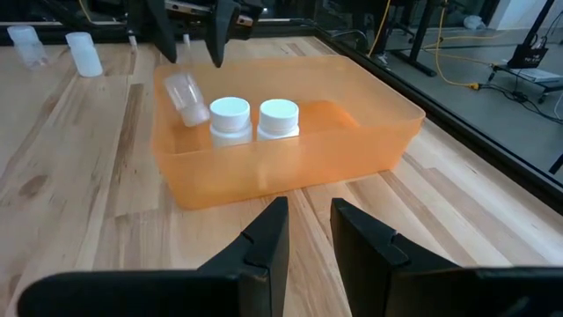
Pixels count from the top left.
Prompt: I'm wondering whether the bottle seen at 79,39 is less wide than 3 in.
Response: yes

